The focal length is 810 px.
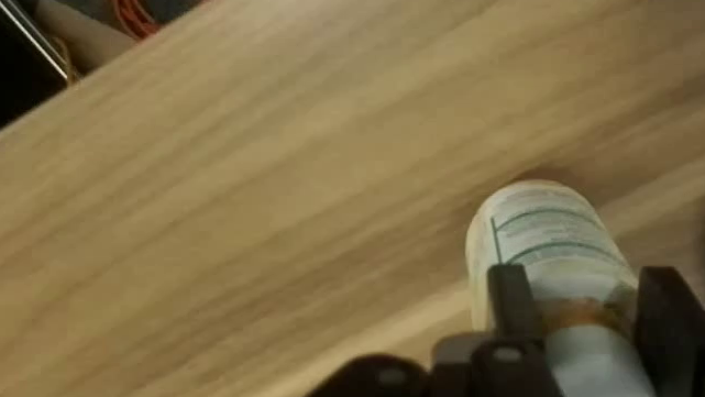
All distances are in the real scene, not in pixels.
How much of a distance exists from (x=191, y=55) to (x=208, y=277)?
3.06 inches

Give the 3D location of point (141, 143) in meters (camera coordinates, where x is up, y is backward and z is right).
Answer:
(0.018, -0.273, -0.068)

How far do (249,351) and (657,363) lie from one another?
176 millimetres

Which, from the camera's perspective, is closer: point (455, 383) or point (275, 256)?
point (455, 383)

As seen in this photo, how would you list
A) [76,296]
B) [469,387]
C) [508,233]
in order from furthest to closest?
[76,296] → [508,233] → [469,387]

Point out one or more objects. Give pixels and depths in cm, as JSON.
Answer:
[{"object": "green-labelled white bottle", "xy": [552, 231], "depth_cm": 19.1}]

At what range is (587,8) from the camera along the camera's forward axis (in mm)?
235

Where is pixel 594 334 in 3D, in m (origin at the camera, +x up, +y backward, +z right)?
(-0.027, -0.153, 0.047)

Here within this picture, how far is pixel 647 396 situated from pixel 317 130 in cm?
14.4

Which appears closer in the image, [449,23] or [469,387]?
[469,387]

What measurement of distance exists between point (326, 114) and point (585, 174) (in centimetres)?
8.5

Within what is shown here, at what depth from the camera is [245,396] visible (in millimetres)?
304

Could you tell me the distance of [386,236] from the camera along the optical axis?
27.2 cm

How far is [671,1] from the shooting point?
0.755 feet

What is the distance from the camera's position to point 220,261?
0.933ft

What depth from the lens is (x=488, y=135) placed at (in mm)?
254

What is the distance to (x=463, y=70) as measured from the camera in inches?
9.74

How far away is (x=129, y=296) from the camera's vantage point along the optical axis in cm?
29.5
